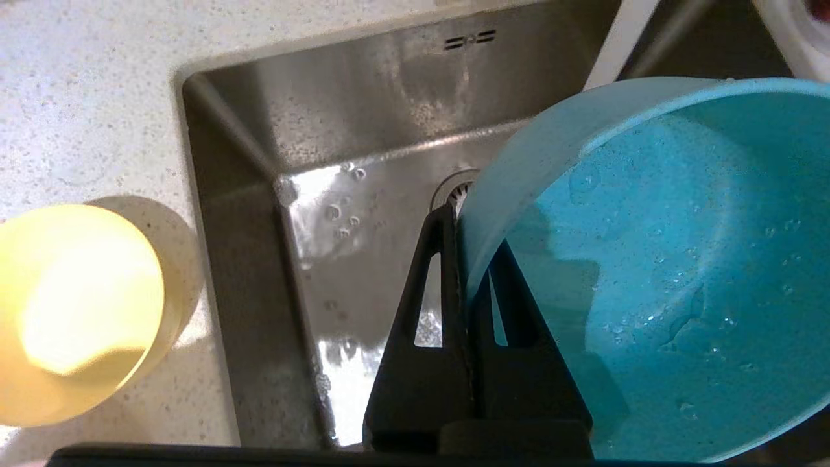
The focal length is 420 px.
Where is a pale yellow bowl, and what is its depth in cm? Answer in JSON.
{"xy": [82, 281], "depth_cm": 27.7}
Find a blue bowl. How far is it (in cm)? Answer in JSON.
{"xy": [652, 195], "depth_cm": 15.1}
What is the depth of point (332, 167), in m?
0.522
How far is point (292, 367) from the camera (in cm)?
40.1
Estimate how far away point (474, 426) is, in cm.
6.4
